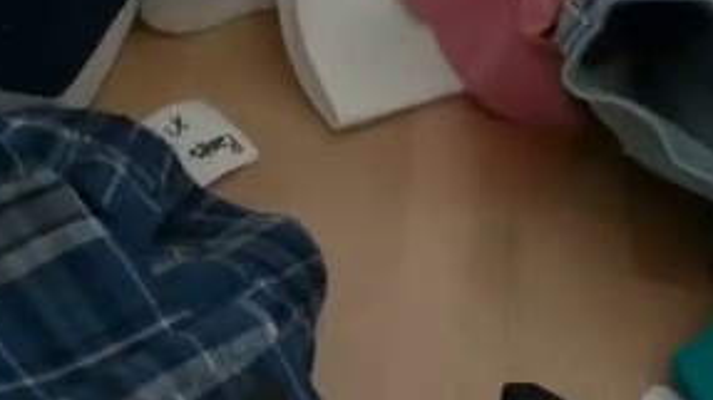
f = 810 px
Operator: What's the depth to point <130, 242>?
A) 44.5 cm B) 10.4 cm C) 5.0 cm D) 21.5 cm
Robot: D)
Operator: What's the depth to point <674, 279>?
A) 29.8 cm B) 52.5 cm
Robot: A)
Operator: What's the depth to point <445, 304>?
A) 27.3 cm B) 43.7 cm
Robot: A)
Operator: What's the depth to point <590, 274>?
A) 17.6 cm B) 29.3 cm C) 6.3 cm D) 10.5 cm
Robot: B)
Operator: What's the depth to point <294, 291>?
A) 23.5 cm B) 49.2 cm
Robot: A)
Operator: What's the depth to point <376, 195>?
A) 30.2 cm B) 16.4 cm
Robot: A)
